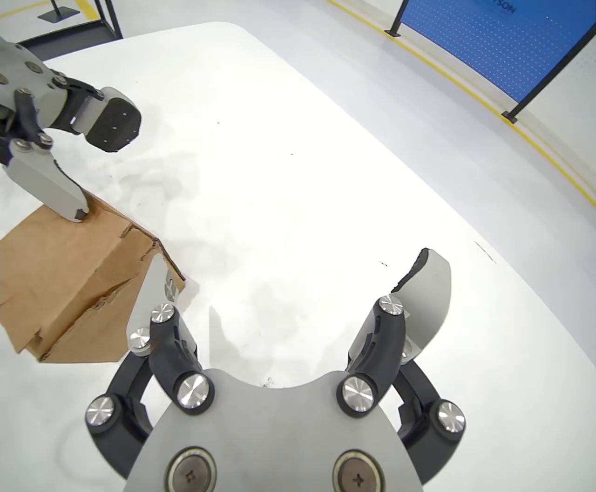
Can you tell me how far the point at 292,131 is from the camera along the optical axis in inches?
12.38

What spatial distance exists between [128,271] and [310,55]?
2185 millimetres

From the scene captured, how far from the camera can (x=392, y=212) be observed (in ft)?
0.909

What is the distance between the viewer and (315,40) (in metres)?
1.798

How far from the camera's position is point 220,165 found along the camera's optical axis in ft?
0.899

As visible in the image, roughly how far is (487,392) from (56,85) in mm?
461

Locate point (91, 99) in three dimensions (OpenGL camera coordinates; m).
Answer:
(-0.160, 0.125, -0.179)

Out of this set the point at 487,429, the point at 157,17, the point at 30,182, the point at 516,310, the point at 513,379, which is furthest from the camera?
the point at 157,17

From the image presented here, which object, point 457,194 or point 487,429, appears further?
point 457,194

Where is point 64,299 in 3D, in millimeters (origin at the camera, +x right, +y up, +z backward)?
(-115, -27, -117)

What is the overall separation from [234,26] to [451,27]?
240.8 centimetres

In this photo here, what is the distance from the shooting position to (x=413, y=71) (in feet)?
5.905

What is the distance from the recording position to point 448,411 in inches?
2.61

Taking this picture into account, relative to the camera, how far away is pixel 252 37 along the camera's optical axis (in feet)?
1.352

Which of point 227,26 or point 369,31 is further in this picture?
point 369,31

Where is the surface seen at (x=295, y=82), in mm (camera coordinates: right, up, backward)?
(21, 275, -365)

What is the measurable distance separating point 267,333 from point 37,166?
194 mm

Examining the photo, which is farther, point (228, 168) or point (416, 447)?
point (228, 168)

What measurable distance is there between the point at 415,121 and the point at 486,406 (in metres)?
1.809

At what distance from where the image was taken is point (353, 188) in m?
0.285

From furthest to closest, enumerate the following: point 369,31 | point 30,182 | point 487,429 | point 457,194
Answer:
point 369,31, point 457,194, point 487,429, point 30,182

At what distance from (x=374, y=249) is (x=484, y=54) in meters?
2.599

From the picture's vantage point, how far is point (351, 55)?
1764 millimetres
